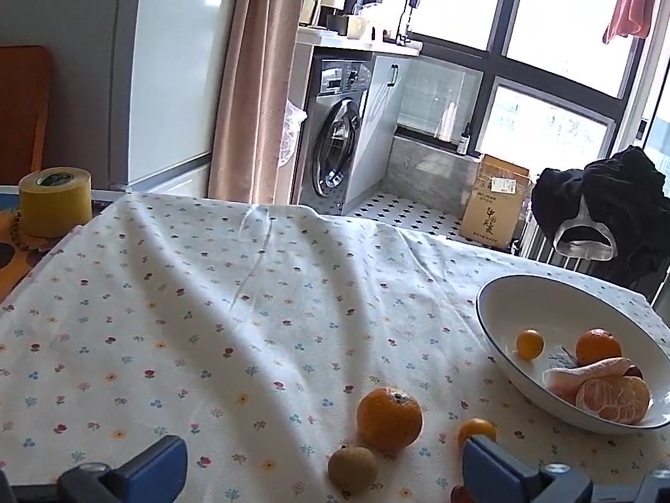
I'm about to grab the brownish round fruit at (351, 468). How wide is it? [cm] 3 centimeters
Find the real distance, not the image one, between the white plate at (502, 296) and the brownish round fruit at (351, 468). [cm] 24 centimeters
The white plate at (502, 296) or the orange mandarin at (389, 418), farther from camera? the white plate
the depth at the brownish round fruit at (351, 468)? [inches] 10 inches
